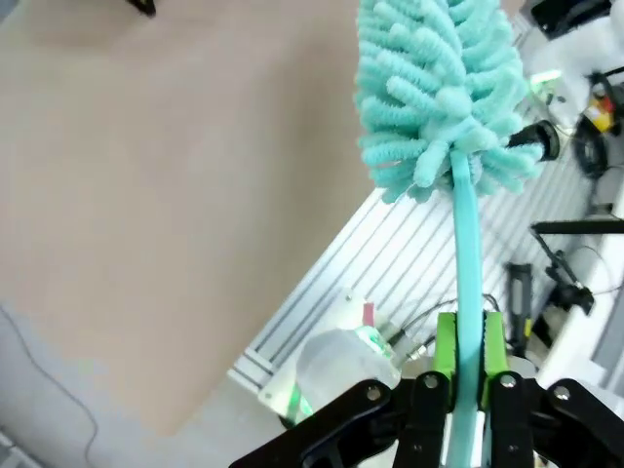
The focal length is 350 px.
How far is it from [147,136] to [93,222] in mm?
114

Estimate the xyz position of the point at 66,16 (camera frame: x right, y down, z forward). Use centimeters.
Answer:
(-31.0, -29.0, 27.8)

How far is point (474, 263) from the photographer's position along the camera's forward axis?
12.7cm

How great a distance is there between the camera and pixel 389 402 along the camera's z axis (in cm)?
9.8

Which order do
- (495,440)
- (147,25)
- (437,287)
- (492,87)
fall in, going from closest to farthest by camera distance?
(495,440) → (492,87) → (147,25) → (437,287)

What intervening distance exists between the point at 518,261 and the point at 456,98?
50.4 centimetres

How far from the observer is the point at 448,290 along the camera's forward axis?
1.682 feet

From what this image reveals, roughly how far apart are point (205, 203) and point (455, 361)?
13.39 inches

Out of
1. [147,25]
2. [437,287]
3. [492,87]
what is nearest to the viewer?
[492,87]

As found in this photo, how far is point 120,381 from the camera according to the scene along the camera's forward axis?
1.108 feet

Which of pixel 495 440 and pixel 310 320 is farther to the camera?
pixel 310 320

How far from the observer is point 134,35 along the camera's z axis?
13.03 inches

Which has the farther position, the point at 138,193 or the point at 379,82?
the point at 138,193

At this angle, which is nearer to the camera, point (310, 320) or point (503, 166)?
point (503, 166)

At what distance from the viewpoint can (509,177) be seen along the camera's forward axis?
149 millimetres

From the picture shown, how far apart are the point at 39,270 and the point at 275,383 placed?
0.316 meters

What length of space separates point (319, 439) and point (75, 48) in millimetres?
457

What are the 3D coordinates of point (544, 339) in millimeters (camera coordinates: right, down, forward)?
(402, 156, 527)

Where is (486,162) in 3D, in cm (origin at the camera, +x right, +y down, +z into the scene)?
(7.7, -4.2, 14.7)

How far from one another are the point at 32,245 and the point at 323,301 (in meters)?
0.358

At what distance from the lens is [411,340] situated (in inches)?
19.13

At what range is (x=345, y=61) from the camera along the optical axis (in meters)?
0.440

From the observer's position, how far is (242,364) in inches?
16.46
